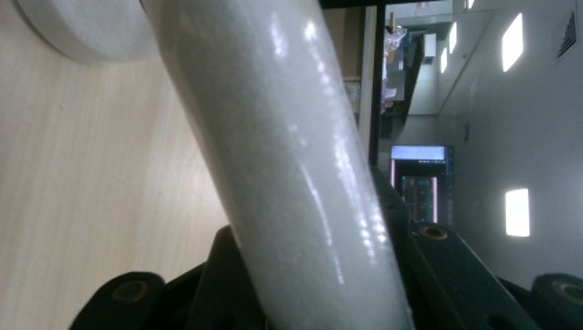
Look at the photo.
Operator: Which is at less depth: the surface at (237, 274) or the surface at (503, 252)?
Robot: the surface at (237, 274)
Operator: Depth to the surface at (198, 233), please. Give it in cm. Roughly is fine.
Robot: 33 cm
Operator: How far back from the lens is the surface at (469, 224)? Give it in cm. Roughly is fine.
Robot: 357 cm
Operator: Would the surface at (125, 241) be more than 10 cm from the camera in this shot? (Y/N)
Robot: Y
